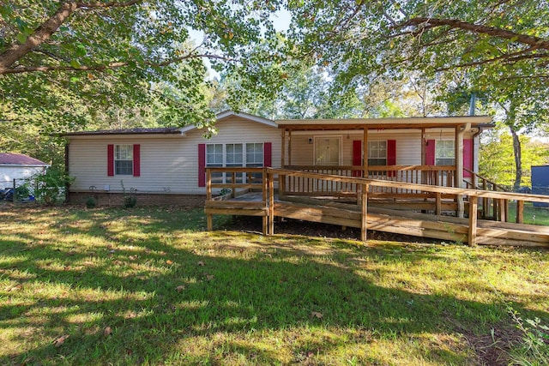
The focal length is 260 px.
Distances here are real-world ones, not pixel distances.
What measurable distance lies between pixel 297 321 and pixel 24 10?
8730 millimetres

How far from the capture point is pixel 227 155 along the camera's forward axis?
35.3 feet

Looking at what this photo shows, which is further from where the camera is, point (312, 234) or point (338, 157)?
point (338, 157)

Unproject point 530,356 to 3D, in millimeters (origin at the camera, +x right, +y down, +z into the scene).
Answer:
(2021, 1368, 2082)

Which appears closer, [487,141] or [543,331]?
[543,331]

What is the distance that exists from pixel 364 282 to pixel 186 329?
7.44ft

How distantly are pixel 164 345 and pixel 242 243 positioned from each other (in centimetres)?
320

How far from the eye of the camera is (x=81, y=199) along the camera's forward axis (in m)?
11.9

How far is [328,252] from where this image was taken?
485cm

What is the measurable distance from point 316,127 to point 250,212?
3582 mm

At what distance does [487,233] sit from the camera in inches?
207

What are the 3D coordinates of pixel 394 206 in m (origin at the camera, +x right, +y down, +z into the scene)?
(3.25, 0.63, 7.17)

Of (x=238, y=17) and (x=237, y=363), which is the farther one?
(x=238, y=17)

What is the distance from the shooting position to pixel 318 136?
33.1ft

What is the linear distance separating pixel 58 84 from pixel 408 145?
36.8ft

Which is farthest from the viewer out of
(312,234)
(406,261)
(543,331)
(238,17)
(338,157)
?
(338,157)

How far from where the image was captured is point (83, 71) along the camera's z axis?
5672 mm

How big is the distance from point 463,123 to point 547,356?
625 centimetres

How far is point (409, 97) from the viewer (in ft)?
73.0

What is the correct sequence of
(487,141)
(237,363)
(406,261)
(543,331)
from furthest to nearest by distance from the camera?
(487,141), (406,261), (543,331), (237,363)

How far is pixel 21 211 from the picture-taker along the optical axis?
9.53 m

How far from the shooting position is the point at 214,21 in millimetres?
6895

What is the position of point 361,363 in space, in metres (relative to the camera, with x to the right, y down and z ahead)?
(0.66, 1.37, 2.00)
